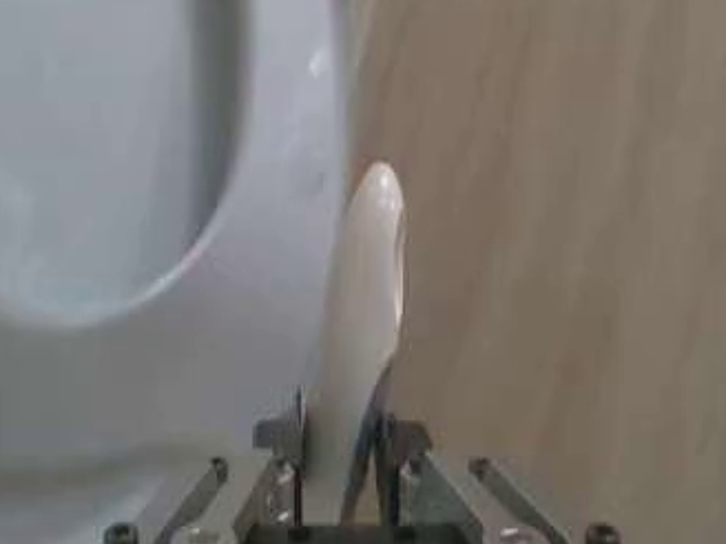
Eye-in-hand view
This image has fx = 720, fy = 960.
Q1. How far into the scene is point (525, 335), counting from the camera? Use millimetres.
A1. 699 millimetres.

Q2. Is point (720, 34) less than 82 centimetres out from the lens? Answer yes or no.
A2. Yes.

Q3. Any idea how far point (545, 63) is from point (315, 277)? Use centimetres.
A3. 43.0 centimetres.

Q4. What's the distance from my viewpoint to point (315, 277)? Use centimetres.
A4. 43.3 centimetres.

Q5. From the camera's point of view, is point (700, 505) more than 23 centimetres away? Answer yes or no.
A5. Yes.

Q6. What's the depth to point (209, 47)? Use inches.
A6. 18.8 inches.

